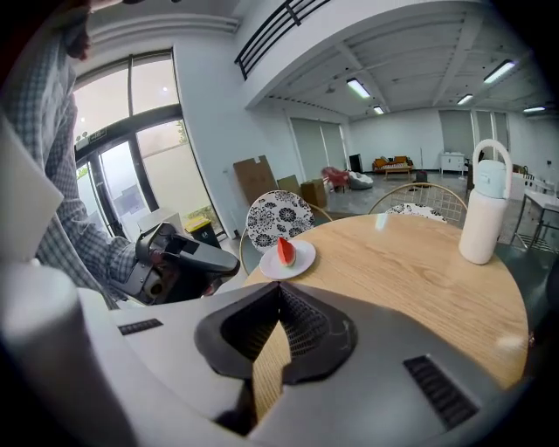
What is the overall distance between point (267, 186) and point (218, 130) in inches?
54.81

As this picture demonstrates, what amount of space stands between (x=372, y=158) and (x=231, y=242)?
19.288 feet

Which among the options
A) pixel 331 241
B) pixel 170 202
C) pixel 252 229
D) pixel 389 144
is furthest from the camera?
pixel 389 144

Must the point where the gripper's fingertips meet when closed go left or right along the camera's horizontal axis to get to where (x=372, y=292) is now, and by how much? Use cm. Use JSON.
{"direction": "right", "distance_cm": 16.3}

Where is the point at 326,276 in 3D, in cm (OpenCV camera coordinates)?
(9.5, 11.7, 24.8)

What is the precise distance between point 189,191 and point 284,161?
2.107m

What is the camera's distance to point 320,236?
0.393 meters

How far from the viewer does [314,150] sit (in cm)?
360.7

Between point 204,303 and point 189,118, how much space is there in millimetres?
2830

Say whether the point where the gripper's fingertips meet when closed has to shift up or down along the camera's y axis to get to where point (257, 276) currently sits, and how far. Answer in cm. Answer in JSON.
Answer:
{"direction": "down", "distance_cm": 9.1}

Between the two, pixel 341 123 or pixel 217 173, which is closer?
pixel 217 173

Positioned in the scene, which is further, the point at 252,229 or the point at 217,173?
the point at 217,173

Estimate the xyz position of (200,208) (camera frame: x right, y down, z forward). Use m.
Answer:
(-1.526, -0.207, 2.327)

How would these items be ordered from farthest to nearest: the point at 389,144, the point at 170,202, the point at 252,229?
the point at 389,144 → the point at 170,202 → the point at 252,229

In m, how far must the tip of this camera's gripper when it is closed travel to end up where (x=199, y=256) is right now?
0.104

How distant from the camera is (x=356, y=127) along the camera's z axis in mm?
4235

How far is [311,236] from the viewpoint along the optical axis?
41.0 centimetres

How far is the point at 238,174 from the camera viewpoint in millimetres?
2159

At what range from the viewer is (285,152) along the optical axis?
2.913 metres

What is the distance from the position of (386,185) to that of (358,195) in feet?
3.684

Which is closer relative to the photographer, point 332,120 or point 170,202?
point 170,202

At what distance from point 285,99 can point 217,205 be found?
118.76 inches

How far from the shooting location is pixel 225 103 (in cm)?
194.1

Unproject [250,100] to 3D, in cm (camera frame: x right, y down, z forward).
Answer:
(-55.3, -223.3, 197.2)

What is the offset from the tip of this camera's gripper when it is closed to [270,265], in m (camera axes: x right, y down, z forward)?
(-0.017, 0.070, 0.227)

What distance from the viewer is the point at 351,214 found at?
245.2 centimetres

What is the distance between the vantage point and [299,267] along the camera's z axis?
0.293m
